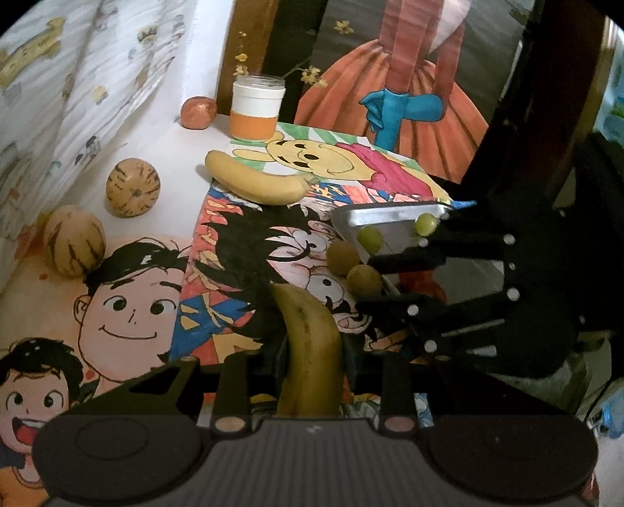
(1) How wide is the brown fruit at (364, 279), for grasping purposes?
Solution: ~2.7 cm
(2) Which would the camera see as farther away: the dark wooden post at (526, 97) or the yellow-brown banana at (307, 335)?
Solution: the dark wooden post
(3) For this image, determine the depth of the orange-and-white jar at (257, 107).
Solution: ~38.5 cm
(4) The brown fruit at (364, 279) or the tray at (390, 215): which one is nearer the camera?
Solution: the brown fruit
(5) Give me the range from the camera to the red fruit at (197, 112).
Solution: ~39.6 cm
